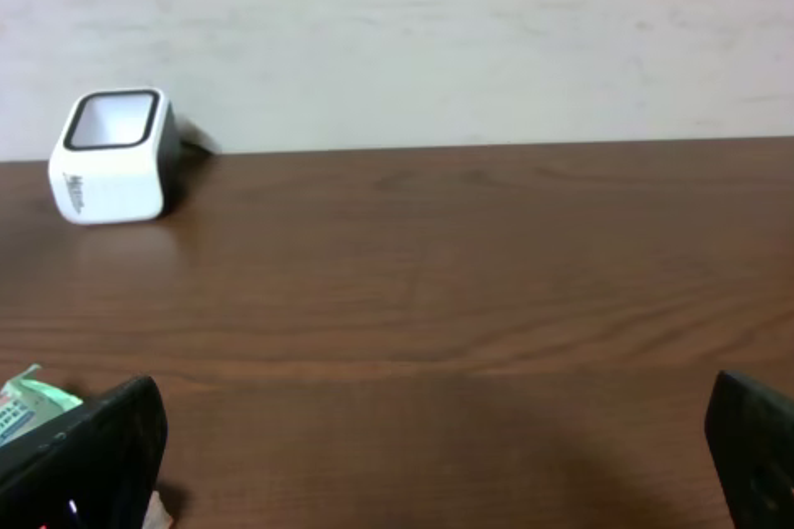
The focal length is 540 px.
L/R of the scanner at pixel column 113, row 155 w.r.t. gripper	left
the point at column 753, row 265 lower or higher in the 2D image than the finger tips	higher
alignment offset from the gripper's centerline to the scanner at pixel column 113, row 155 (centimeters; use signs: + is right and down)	[-26.4, 5.7]
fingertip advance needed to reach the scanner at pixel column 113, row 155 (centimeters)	35.3
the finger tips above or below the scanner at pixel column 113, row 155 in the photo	below
